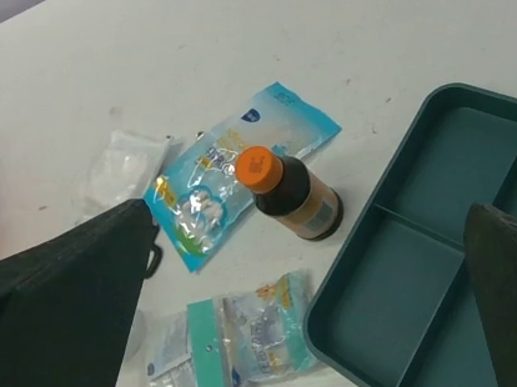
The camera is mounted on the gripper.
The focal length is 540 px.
Putting the blue snack-like packet near column 197, row 200 and the brown bottle near column 296, row 197 in a lunchbox without changing their sideways order in the image, on which side does the blue snack-like packet near column 197, row 200 end up: right or left?
left
Is the teal divided tray near column 495, row 150 neither right of the centre nor in the exact middle of the photo?
no
If the gripper drifted off the brown bottle near column 296, row 197 and ended up over the blue snack-like packet near column 197, row 200, which way did it drift, left or right?
left
